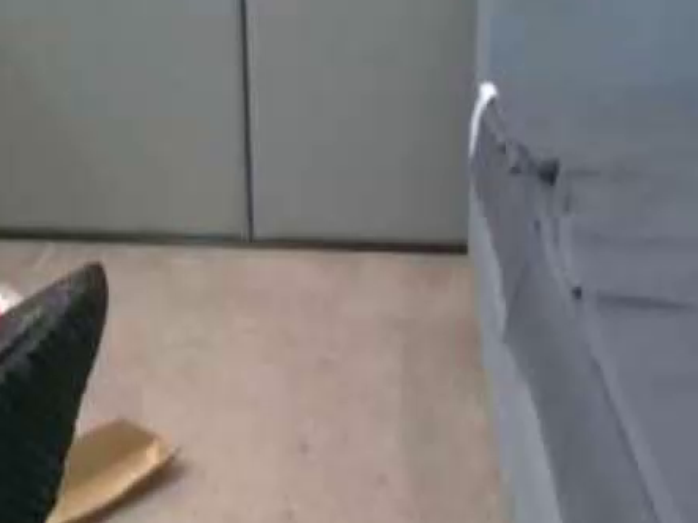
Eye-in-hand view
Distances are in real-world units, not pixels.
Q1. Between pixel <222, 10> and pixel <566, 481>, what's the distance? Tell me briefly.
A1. Close to 109.5 cm.

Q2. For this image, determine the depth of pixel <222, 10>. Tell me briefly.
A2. 138.1 cm from the camera.

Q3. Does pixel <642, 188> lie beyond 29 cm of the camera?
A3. Yes.

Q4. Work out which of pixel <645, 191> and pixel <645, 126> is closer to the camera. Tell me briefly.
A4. The nearer one is pixel <645, 191>.

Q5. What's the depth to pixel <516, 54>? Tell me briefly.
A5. Close to 115.1 cm.

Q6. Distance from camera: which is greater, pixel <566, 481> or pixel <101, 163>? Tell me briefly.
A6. Pixel <101, 163> is further away.

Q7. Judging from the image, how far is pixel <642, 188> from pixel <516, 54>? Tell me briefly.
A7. That's roughly 52.8 cm.

